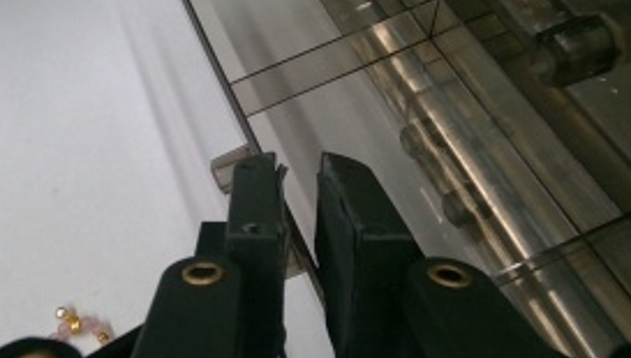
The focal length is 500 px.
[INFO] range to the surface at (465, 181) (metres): 0.176
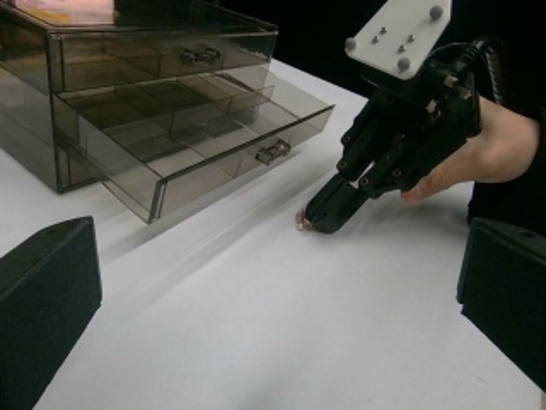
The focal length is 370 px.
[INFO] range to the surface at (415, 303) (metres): 0.254
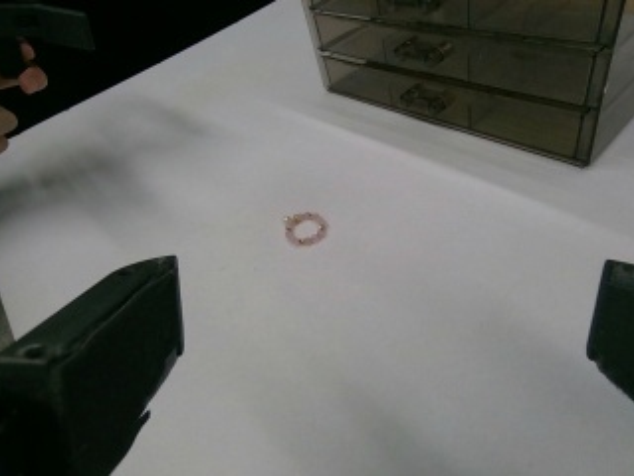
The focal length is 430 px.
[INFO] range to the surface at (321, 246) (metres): 0.256
